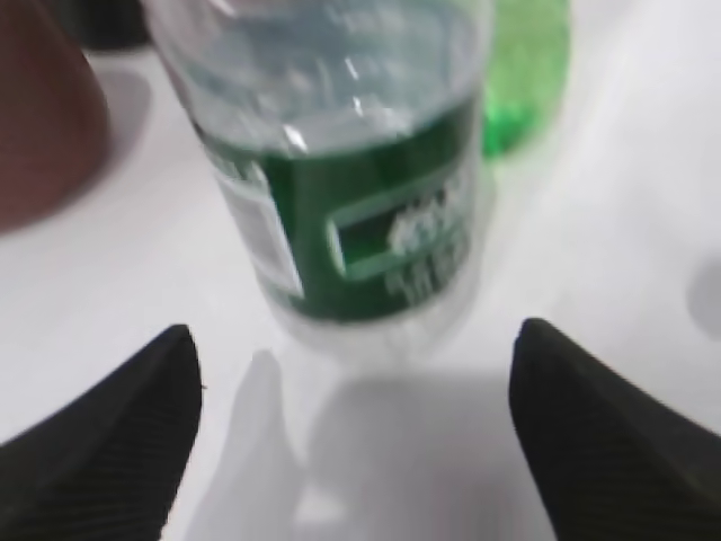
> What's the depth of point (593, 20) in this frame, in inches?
Looks like 10.6 inches.
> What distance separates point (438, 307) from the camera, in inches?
Estimated at 6.4 inches.
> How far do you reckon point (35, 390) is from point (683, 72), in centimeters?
approx 26.7 centimeters
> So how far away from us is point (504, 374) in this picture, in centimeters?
I'd estimate 14.4 centimeters.
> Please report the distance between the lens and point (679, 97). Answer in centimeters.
I'd say 22.4 centimeters.
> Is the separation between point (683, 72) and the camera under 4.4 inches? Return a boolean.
false
